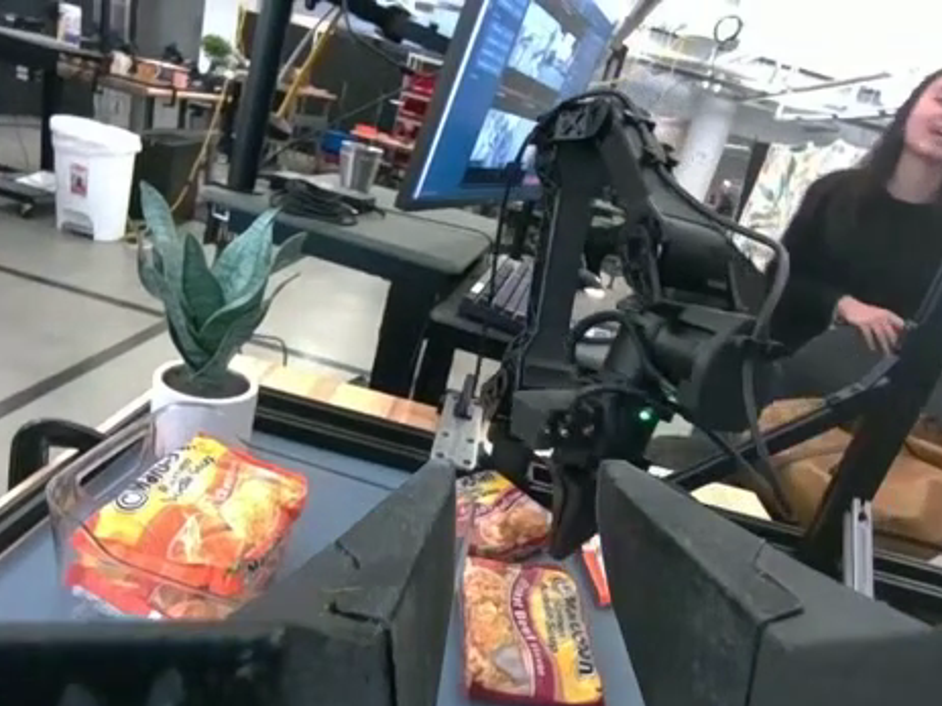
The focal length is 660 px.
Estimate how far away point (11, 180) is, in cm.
370.0
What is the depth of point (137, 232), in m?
3.746
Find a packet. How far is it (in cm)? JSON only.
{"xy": [530, 660], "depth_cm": 46.0}
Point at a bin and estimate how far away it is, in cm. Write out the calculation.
Pixel: (94, 145)
Edges: (79, 231), (97, 123)
Size in the image = √((97 - 79)² + (231 - 123)²) = 109 px
Actual size ≈ 58.4 cm
Depth = focal length × actual size / size in the image = 660 × 58.4 / 109 = 353.6 cm
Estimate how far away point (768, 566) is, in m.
0.069
